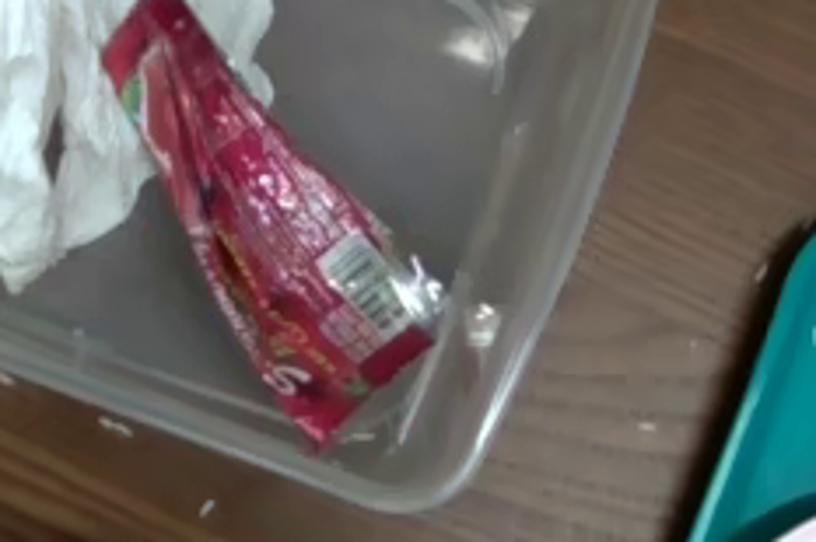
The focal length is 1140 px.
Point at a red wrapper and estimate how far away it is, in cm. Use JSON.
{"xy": [323, 298], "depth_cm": 34.3}
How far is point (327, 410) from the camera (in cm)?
33.1
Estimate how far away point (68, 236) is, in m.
0.34
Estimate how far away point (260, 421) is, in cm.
35.4
